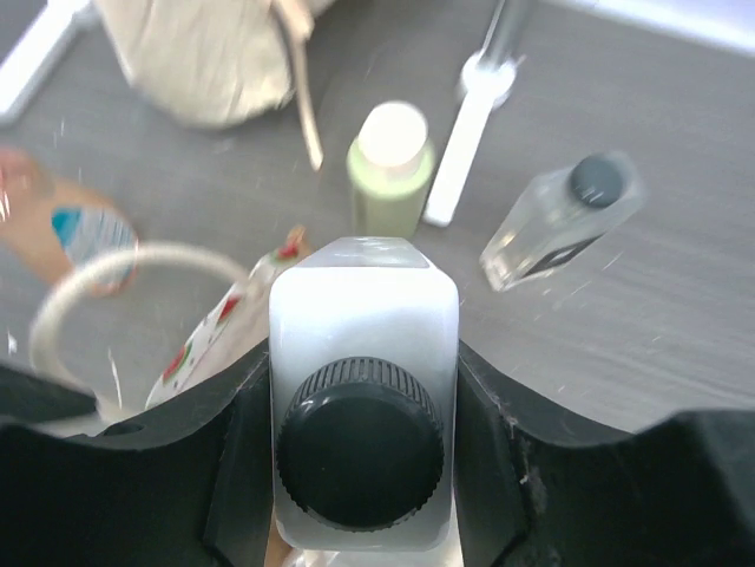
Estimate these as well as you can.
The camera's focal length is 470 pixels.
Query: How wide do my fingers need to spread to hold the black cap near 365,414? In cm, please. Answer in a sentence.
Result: To grasp the black cap near 365,414, the gripper must open about 3.4 cm.
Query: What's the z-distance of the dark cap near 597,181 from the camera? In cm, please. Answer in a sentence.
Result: Along the camera's viewing axis, the dark cap near 597,181 is 30.3 cm out.
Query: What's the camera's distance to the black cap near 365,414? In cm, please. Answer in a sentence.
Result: Looking through the camera, the black cap near 365,414 is about 9.4 cm away.
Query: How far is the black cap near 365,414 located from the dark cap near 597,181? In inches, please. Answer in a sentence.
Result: The real-world distance between the black cap near 365,414 and the dark cap near 597,181 is approximately 10.8 in.
